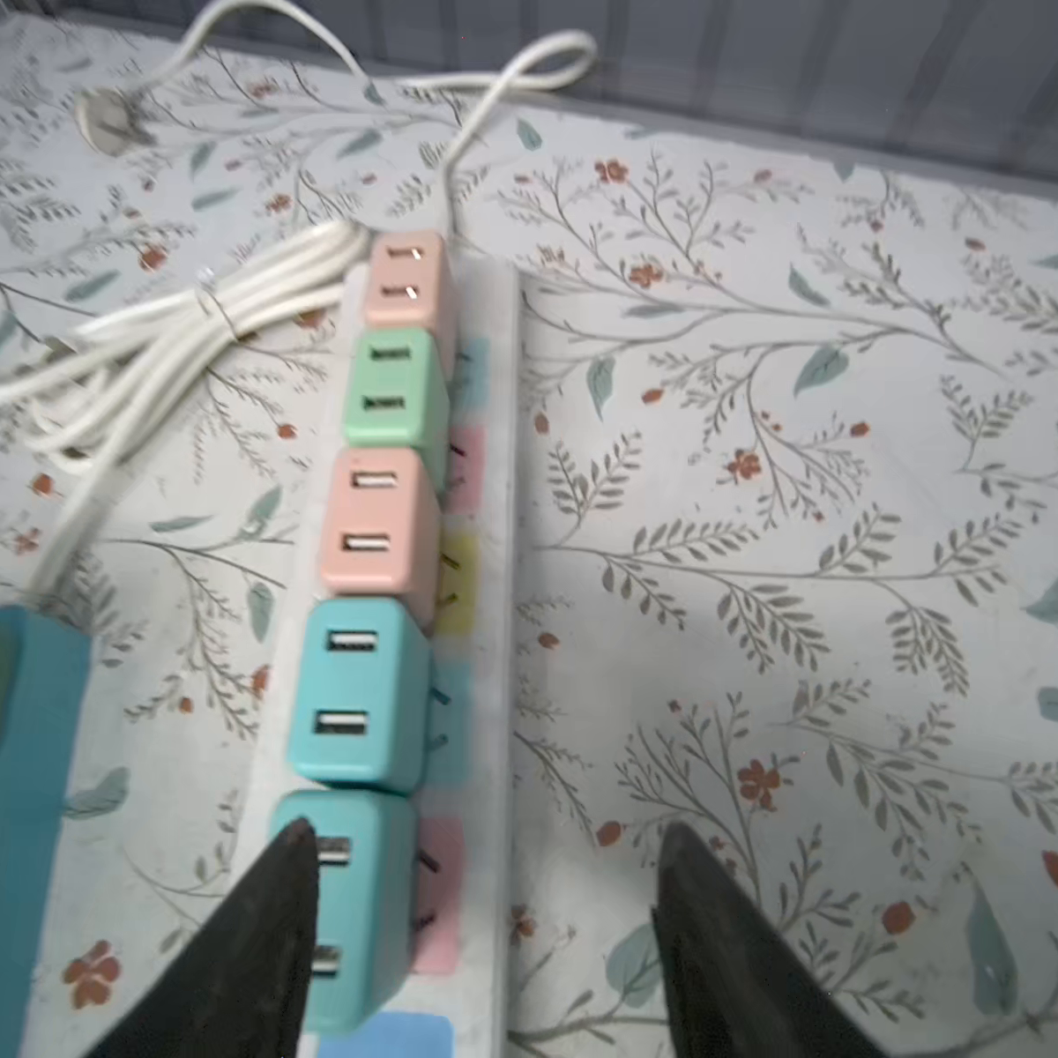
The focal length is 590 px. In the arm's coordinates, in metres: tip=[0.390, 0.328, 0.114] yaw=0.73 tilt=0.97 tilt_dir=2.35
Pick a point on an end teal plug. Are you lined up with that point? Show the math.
End teal plug: at (368, 915)
Spot straight below the gripper: (502, 858)
Offset right in the image ~ -0.026 m
Offset up in the image ~ -0.011 m
Image right, in the arm's axes = (cos(yaw), sin(yaw)) = (cos(0.73), sin(0.73)) = (0.745, 0.667)
Image up, in the arm's axes = (-sin(yaw), cos(yaw)) = (-0.667, 0.745)
Move = offset right * image right + offset up * image up = -0.026 * (0.745, 0.667) + (-0.011) * (-0.667, 0.745) = (-0.012, -0.026) m
Target = tip + move = (0.390, 0.328) + (-0.012, -0.026) = (0.378, 0.302) m
Distance to move = sqrt((-0.012)**2 + (-0.026)**2) = 0.029 m
Lined up (within 0.02 m)? 0.029 >= 0.02, so no
